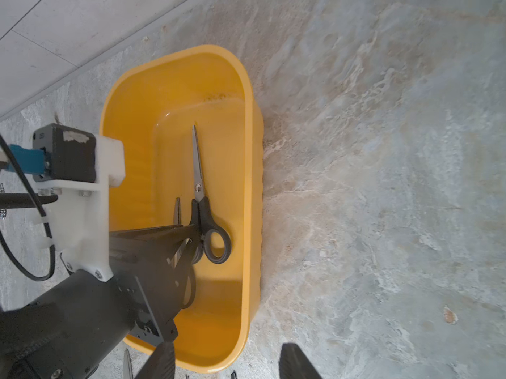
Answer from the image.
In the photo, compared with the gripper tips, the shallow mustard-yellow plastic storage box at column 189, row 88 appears higher.
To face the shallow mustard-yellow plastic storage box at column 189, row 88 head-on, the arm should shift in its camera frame up.
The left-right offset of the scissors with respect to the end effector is 28mm to the left.
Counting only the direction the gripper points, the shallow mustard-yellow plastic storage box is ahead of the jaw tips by 216mm.
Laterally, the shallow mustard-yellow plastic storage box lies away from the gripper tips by 40mm to the left.
